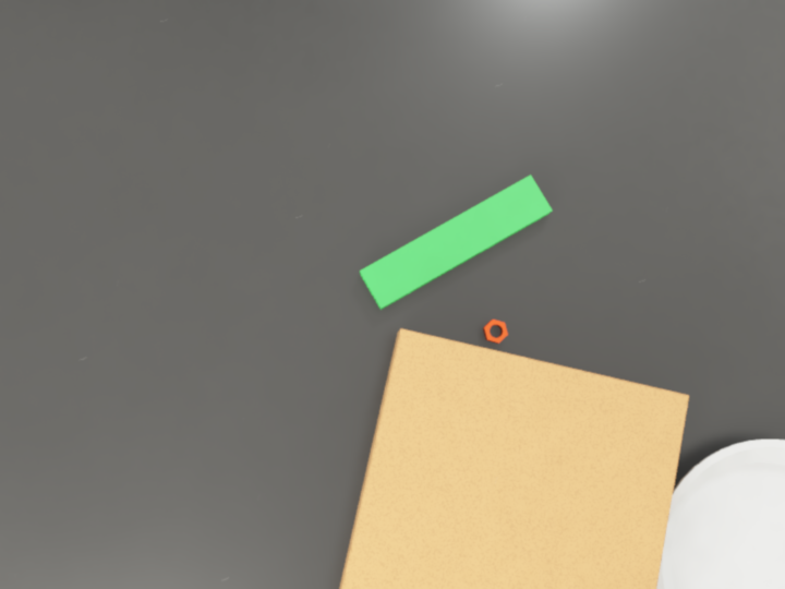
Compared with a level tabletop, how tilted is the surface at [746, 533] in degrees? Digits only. 0
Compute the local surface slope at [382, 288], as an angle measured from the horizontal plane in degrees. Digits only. 0
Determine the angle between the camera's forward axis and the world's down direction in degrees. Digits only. 7
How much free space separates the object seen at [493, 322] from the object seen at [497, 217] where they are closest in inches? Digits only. 1.6
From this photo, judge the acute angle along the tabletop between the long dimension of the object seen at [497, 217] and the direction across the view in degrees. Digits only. 30
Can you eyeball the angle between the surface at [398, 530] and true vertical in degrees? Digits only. 90
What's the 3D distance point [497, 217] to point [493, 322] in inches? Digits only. 2.5
